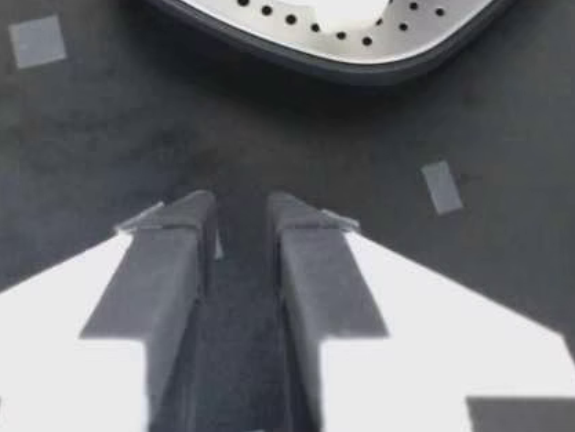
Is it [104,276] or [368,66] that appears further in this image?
[368,66]

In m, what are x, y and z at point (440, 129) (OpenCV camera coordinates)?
(0.057, -0.033, 0.333)

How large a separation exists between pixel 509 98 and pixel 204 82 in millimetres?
116

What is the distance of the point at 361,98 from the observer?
0.335 m

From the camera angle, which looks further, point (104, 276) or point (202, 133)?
point (202, 133)

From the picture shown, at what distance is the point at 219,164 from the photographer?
1.061ft

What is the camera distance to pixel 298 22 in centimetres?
30.5

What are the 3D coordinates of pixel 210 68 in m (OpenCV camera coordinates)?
(-0.029, -0.056, 0.334)

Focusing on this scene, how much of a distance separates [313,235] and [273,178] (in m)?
0.224

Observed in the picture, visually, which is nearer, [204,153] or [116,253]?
[116,253]

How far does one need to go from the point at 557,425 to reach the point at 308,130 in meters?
0.272

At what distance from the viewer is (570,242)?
0.325 meters

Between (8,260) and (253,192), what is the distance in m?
0.091

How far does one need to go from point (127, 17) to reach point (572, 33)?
6.80 inches

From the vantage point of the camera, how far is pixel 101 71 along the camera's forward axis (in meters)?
0.330

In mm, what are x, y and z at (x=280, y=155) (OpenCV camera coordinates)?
(-3, -22, 326)

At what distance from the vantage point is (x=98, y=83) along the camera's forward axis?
0.328 metres

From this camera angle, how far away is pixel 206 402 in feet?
0.982

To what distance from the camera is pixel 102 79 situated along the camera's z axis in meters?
0.329

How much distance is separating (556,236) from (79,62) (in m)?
0.188

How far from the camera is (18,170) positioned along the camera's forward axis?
0.317 m
